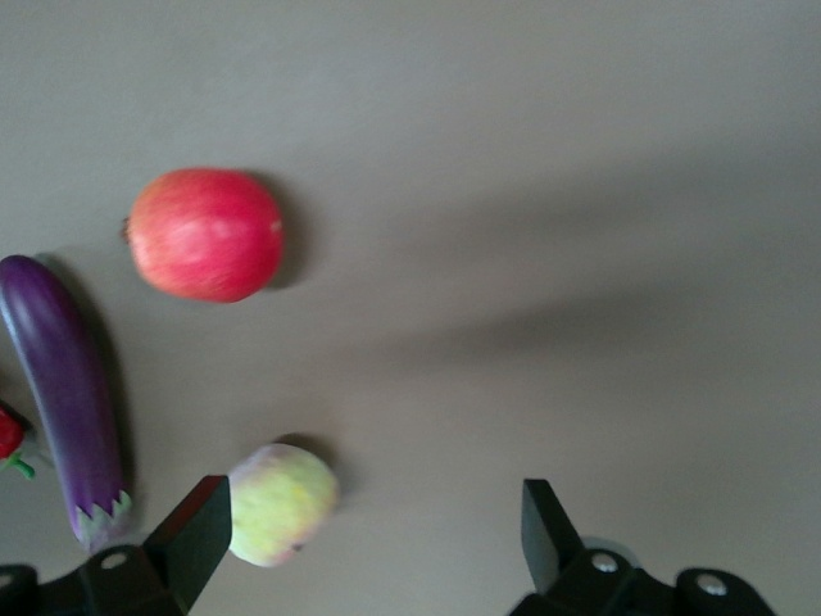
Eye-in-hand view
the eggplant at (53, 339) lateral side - Left
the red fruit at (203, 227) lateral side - Left
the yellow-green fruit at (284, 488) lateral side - Left
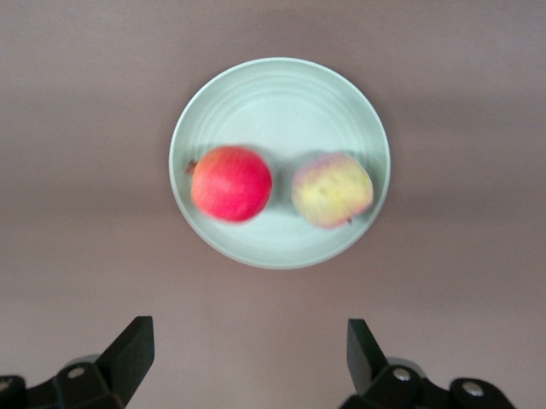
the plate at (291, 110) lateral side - Right
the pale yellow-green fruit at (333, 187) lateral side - Right
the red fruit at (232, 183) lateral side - Left
